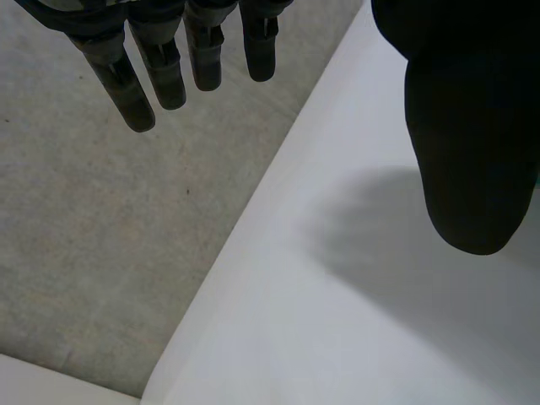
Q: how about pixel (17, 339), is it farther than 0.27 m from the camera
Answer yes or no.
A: yes
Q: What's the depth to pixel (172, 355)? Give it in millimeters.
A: approximately 505 mm
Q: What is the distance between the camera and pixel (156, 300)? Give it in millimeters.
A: approximately 569 mm
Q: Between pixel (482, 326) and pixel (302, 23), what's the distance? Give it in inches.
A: approximately 22.6 in
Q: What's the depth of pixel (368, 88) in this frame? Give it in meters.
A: approximately 0.344 m
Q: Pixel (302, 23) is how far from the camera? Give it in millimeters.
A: approximately 570 mm
